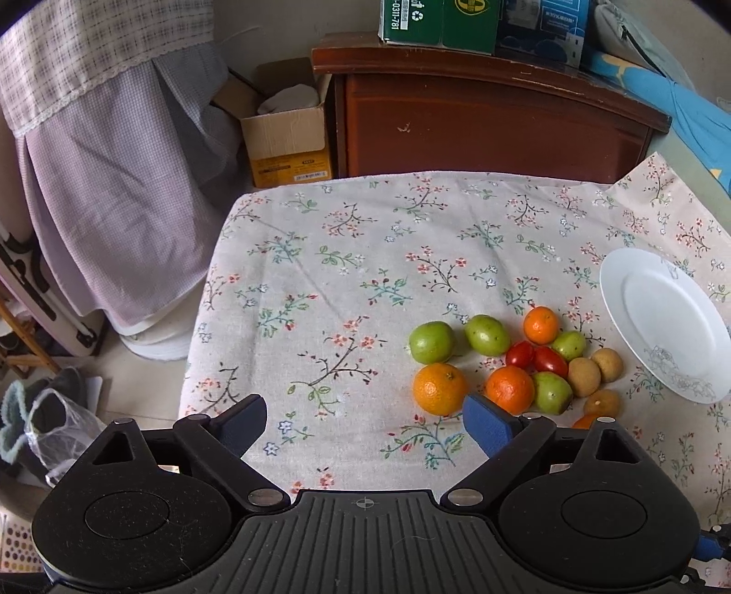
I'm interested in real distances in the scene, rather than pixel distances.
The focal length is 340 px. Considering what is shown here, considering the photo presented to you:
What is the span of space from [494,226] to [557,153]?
0.17 metres

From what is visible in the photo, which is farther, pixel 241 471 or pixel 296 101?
pixel 296 101

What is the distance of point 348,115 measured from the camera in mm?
333

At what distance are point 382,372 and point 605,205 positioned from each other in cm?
39.9

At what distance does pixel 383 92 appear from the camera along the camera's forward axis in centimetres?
30.6

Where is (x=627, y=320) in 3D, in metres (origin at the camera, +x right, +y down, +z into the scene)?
(0.243, 0.005, 0.250)

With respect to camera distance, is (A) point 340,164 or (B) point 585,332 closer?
(B) point 585,332

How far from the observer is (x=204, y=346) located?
242 millimetres

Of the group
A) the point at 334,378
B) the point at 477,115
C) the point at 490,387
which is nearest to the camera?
the point at 490,387

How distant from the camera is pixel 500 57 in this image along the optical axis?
0.870 ft

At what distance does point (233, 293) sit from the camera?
27.6 centimetres

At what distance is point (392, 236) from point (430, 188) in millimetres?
96

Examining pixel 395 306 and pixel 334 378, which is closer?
pixel 334 378

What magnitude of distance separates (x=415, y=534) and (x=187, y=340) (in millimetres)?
659

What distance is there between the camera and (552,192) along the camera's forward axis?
39.1cm

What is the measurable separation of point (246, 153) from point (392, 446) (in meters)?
0.49

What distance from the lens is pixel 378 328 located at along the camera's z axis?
259 mm

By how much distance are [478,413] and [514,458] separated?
6.0 centimetres

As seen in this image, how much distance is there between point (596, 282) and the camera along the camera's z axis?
11.51 inches

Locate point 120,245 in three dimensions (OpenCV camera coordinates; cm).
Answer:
(-37.4, -10.7, 41.3)

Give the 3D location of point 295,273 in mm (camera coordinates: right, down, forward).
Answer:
(-63, -37, 296)

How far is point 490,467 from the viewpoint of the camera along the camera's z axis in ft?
0.23

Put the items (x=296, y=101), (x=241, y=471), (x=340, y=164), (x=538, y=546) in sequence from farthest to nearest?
(x=296, y=101)
(x=340, y=164)
(x=241, y=471)
(x=538, y=546)
